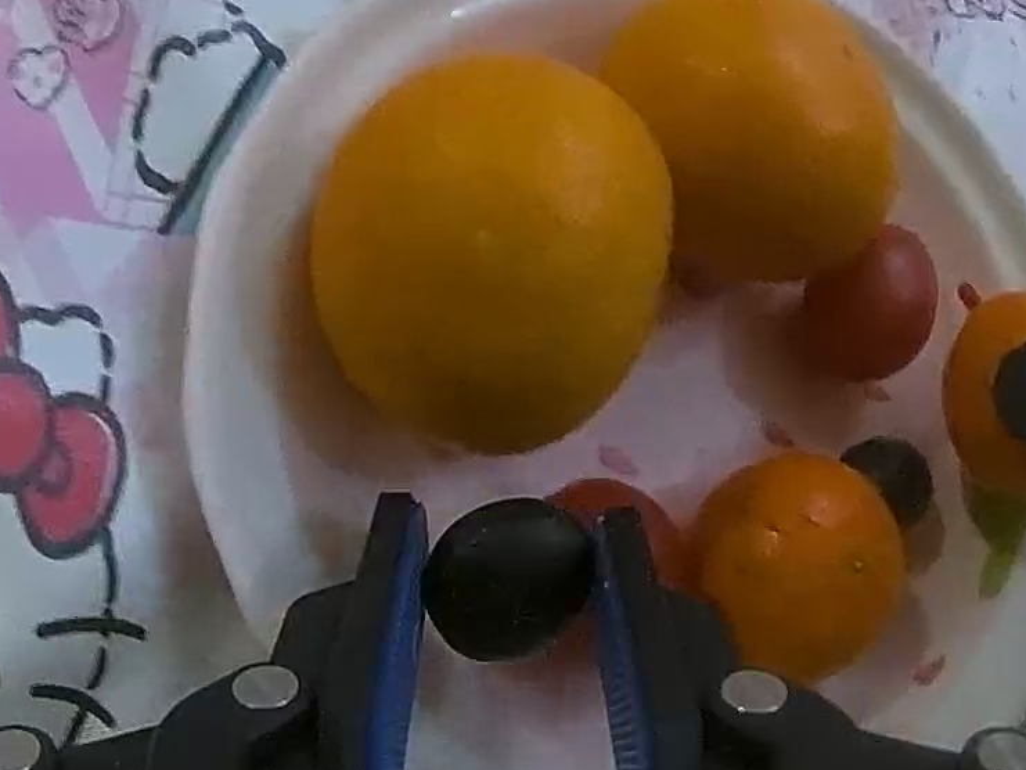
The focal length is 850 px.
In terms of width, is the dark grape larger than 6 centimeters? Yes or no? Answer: No.
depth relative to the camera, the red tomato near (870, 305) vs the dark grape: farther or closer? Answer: Farther.
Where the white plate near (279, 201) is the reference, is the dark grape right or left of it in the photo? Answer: Right.
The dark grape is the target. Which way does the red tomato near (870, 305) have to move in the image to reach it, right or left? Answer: Left.
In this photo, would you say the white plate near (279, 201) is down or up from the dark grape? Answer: Up.
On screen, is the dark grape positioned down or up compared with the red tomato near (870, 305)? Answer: Down.
